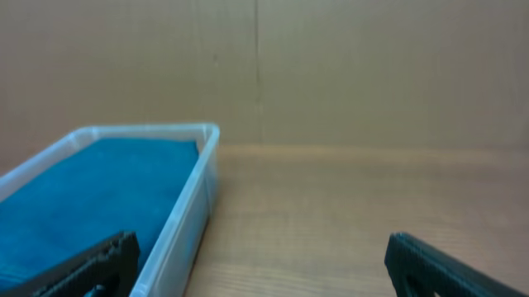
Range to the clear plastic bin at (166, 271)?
Approximately 0.27 meters.

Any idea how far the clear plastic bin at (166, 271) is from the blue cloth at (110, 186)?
Approximately 0.16 meters.

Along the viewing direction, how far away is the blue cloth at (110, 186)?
Maybe 0.36 meters.

